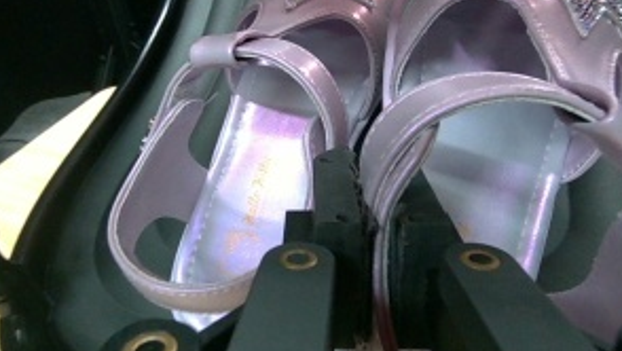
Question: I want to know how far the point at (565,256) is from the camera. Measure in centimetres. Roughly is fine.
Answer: about 15 centimeters

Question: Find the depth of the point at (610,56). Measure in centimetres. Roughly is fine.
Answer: about 9 centimeters

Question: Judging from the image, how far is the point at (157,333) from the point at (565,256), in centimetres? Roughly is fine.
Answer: about 14 centimeters

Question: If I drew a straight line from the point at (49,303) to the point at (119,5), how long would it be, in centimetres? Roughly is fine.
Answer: about 120 centimeters

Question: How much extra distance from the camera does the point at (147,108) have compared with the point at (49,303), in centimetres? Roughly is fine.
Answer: about 4 centimeters

